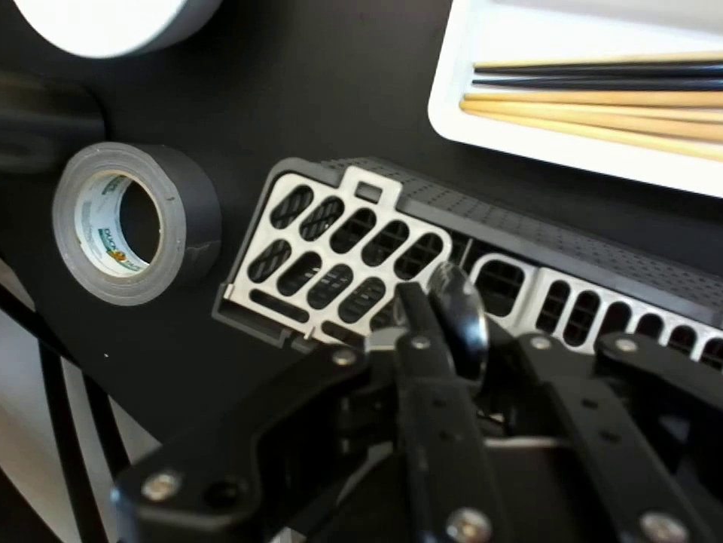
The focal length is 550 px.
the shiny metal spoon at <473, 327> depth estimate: 14.1 cm.
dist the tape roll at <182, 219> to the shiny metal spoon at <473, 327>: 28.6 cm.
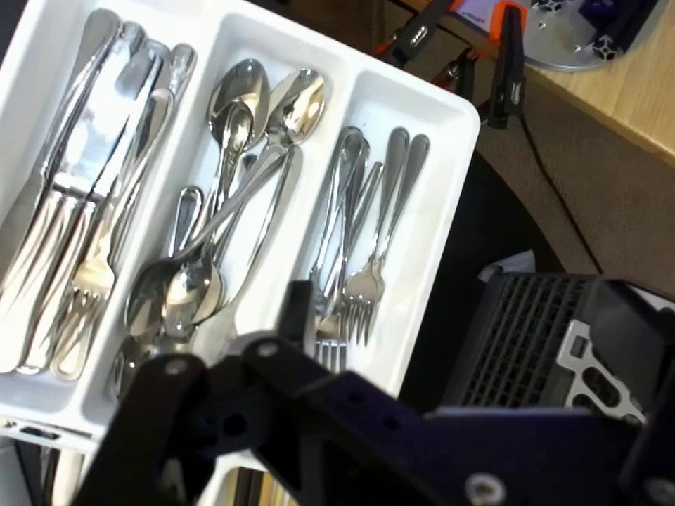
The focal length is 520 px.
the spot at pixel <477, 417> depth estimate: 9.6 cm.
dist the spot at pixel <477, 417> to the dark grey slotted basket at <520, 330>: 27.1 cm.
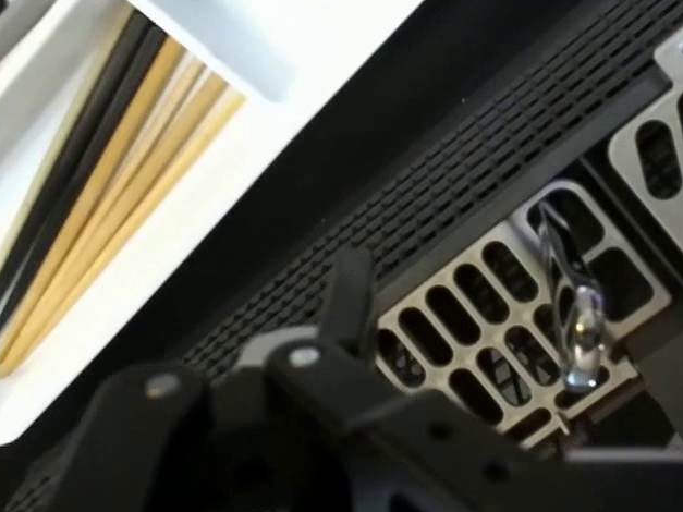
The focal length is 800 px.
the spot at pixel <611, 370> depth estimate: 25.6 cm.
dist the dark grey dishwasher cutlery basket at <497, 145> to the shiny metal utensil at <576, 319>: 8.5 cm.
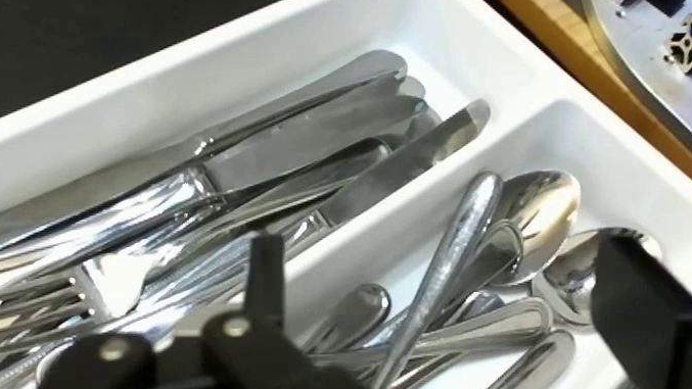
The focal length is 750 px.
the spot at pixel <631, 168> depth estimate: 31.6 cm.
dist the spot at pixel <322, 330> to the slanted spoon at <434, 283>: 5.2 cm.
